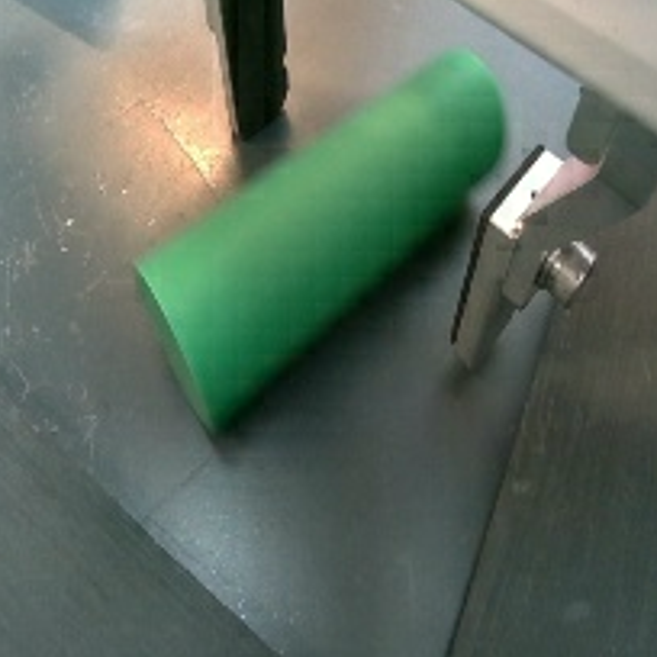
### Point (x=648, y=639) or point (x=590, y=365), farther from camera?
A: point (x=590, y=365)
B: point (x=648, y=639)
A

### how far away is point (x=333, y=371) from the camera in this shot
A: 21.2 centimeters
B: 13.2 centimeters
B

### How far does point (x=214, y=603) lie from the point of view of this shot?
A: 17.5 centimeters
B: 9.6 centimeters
B

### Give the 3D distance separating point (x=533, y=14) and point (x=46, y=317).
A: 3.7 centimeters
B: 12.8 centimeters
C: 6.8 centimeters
B

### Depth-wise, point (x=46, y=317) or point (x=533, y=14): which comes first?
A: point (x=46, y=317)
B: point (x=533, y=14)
B

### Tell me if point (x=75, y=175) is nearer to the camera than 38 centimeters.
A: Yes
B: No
A

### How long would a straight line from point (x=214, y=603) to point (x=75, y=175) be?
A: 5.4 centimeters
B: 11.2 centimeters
B

